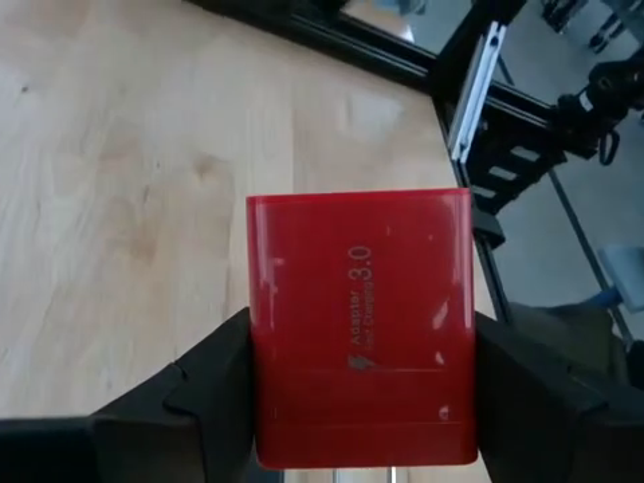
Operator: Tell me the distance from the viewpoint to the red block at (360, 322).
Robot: 3.3 in
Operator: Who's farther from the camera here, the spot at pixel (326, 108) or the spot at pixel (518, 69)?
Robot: the spot at pixel (518, 69)
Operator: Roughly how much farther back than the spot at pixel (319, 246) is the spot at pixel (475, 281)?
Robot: 11.7 in
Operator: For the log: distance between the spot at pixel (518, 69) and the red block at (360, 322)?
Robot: 128.7 in
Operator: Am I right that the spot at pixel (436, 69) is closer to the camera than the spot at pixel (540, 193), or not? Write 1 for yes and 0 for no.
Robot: 1
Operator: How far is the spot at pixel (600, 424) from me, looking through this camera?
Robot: 2.2 in
